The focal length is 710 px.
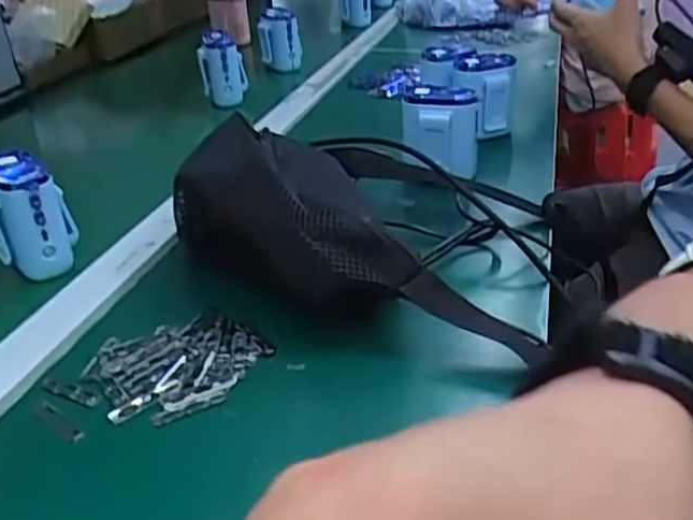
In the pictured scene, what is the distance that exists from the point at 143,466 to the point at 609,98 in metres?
1.643

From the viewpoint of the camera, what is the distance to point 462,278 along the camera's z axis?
0.532 meters

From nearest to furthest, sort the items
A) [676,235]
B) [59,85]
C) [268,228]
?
[268,228]
[676,235]
[59,85]

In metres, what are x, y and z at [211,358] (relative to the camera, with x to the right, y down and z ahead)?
(-0.083, 0.060, 0.437)

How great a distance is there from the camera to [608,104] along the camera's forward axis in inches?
69.71

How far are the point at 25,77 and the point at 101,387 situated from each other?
759 mm

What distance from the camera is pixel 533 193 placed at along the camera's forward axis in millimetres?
901

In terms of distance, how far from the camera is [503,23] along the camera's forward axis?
49.09 inches

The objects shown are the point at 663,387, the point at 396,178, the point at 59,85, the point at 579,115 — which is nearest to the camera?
the point at 663,387

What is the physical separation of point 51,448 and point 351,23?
45.40 inches

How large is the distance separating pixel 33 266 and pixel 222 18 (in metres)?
0.810

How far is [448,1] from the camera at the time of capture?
1270mm

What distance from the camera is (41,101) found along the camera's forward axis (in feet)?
3.791

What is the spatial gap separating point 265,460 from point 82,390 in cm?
13.1

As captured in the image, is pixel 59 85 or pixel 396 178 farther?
pixel 59 85

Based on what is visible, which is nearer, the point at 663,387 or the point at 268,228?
the point at 663,387

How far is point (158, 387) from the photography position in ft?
1.371

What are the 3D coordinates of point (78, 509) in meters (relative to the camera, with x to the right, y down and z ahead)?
(-0.127, 0.119, 0.341)

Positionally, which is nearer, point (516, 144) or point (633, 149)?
point (516, 144)

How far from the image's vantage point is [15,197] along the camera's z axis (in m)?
0.515

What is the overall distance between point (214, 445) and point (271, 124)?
0.693 meters

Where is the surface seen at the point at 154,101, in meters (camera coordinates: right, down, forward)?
(-0.364, -0.300, 1.354)

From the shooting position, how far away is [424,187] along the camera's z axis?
1.978 ft
